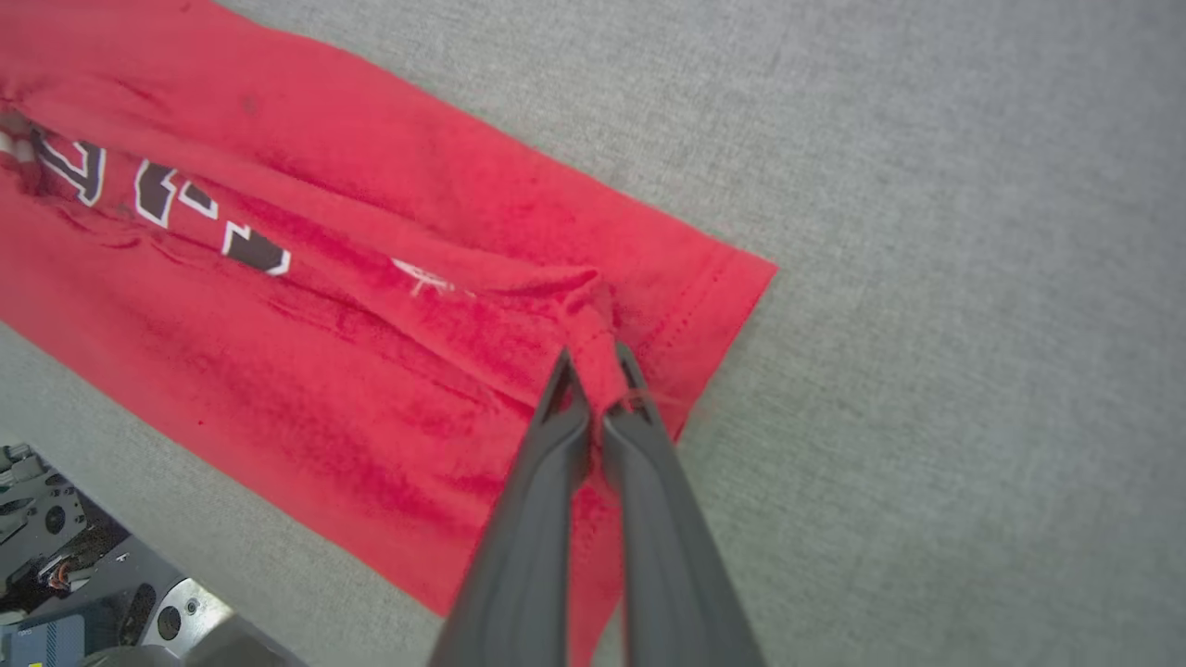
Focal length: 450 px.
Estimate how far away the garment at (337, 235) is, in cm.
15.8
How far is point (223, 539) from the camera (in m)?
0.162
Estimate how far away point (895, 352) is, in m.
0.130
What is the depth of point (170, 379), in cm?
15.6
